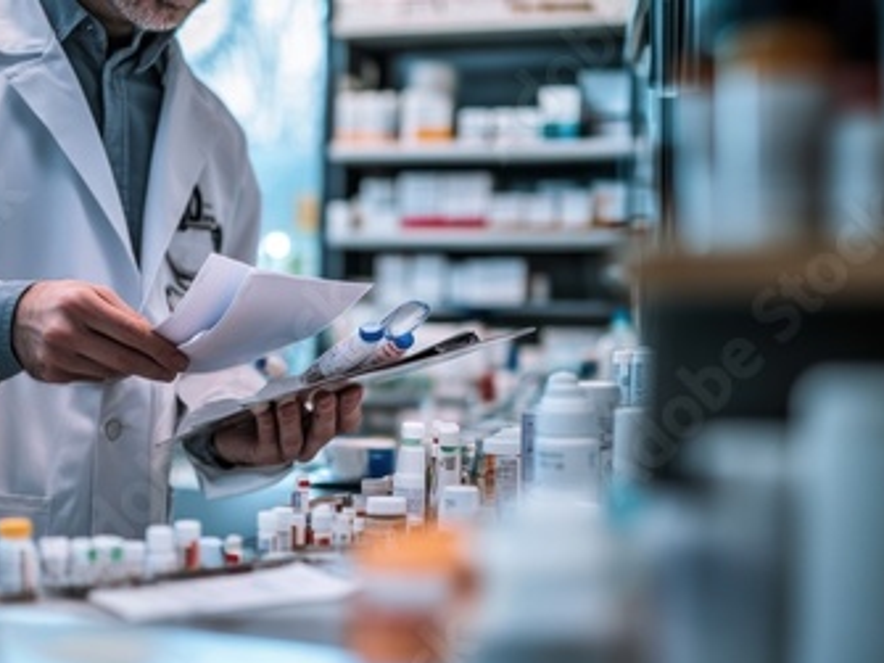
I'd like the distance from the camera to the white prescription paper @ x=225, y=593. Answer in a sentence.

The estimated depth of the white prescription paper @ x=225, y=593 from the camera is 54.8 inches.

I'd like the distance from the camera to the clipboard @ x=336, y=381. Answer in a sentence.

The estimated depth of the clipboard @ x=336, y=381 from the camera is 64.9 inches.

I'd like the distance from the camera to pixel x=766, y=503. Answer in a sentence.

The estimated depth of pixel x=766, y=503 from the camera is 41.0 inches.

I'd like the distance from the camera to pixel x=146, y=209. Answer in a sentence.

The estimated depth of pixel x=146, y=209 from the camera is 76.6 inches.

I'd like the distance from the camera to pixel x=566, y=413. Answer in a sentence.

The estimated depth of pixel x=566, y=413 from the camera is 55.5 inches.

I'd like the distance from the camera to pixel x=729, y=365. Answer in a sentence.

The estimated depth of pixel x=729, y=365 from the camera is 44.2 inches.

